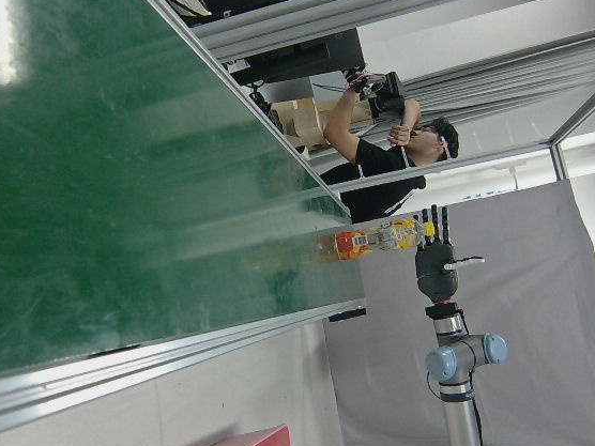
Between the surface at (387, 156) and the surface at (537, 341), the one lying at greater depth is the surface at (387, 156).
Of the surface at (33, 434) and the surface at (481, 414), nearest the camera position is the surface at (33, 434).
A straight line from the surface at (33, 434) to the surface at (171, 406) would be 0.251 metres long.
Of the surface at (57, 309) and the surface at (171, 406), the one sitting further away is the surface at (171, 406).
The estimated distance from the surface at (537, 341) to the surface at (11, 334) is 1.702 metres.
